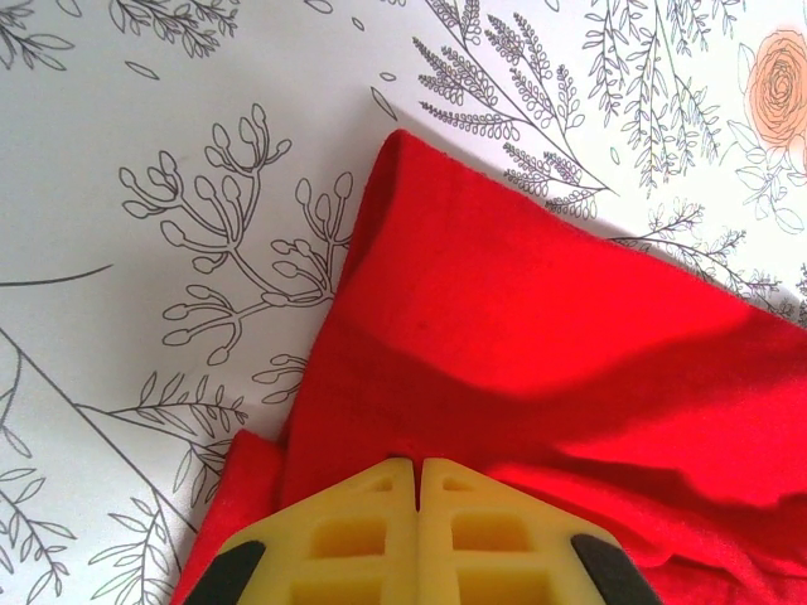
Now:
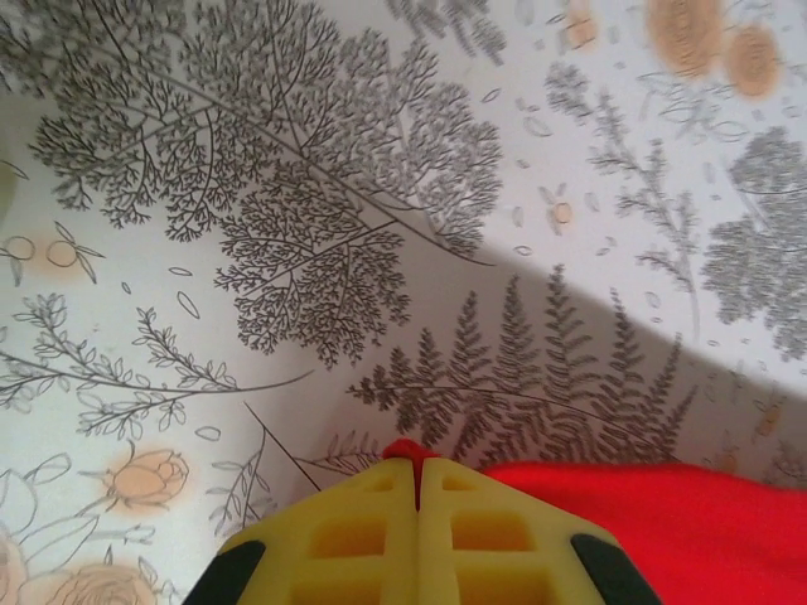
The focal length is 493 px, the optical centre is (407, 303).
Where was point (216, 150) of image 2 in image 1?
out of view
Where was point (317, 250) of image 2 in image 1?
out of view
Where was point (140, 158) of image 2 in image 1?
out of view
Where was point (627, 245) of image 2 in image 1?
out of view
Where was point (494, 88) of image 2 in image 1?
out of view
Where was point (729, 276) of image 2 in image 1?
out of view
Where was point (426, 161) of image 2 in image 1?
out of view
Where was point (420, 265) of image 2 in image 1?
out of view
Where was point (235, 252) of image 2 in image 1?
out of view
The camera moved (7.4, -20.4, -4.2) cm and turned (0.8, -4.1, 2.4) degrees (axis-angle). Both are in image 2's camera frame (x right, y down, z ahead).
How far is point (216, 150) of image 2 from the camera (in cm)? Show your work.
Match in image 1: out of view, so can't triangulate
Estimated depth ≈ 13.8 cm
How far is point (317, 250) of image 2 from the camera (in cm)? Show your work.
Match in image 1: out of view, so can't triangulate
Estimated depth ≈ 15.1 cm
